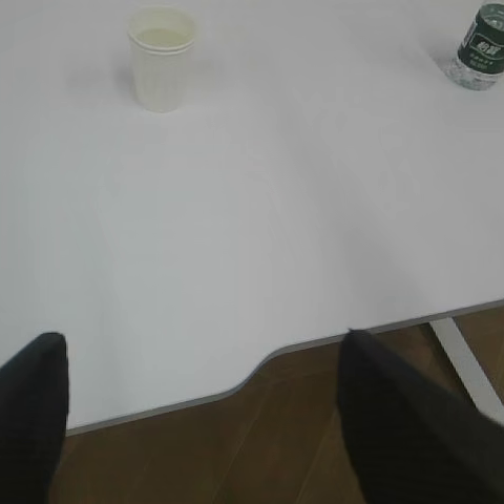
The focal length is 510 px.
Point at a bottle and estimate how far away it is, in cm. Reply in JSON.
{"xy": [487, 44], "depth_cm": 58.8}
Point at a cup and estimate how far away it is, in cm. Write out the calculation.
Position in the image: (161, 58)
Endpoints: (131, 59), (188, 59)
Size in the image = 188 - 131 = 57 px
True size ≈ 5.9 cm
Distance = focal length × true size / size in the image = 510 × 5.9 / 57 = 52.8 cm
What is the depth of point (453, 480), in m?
0.073
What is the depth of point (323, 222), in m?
0.491
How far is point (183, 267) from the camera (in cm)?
45.0
